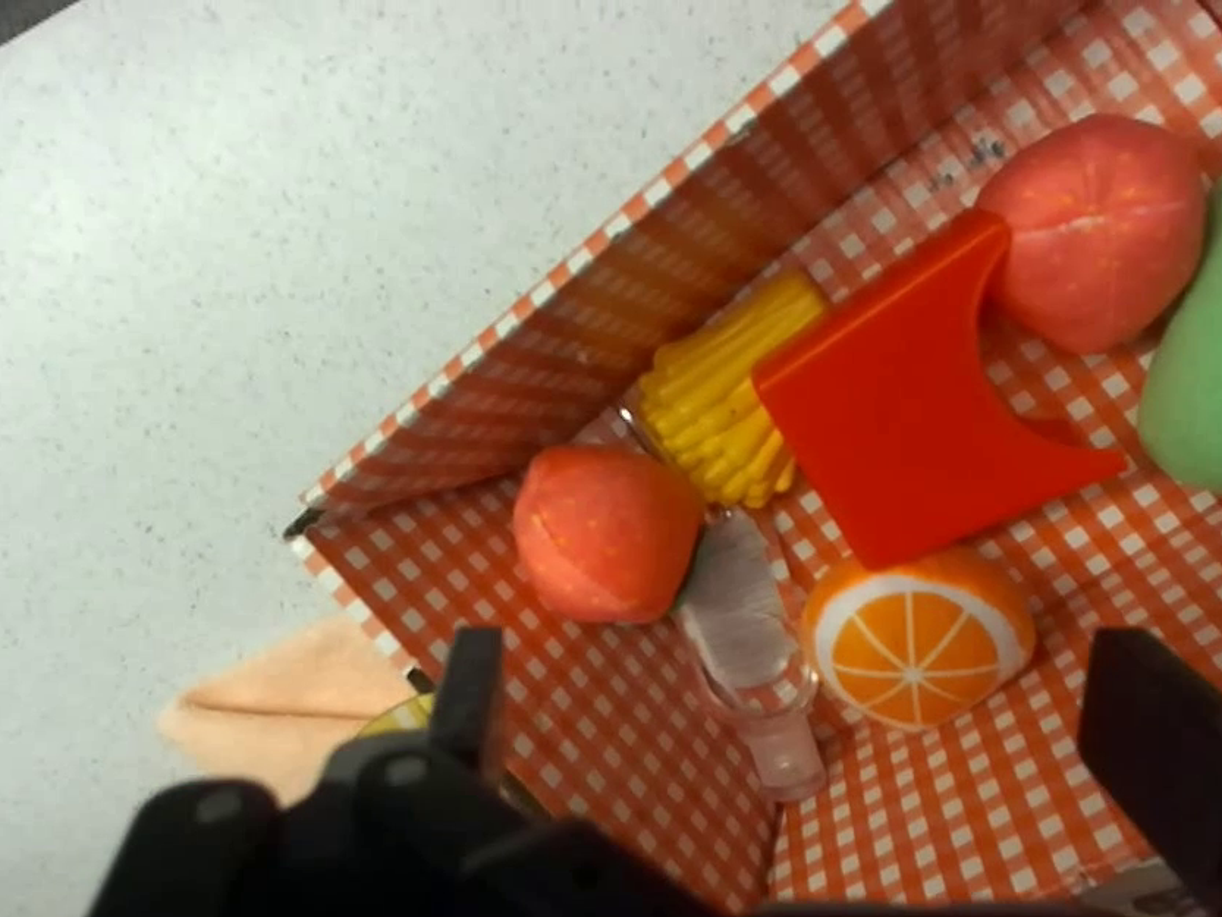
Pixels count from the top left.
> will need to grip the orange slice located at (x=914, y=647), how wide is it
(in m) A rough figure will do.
0.06 m
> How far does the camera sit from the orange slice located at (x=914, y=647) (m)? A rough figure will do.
0.28 m
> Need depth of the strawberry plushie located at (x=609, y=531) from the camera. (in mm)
270 mm
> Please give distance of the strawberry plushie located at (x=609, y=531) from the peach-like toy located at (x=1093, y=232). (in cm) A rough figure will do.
13 cm
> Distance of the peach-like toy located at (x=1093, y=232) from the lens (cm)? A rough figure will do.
24 cm
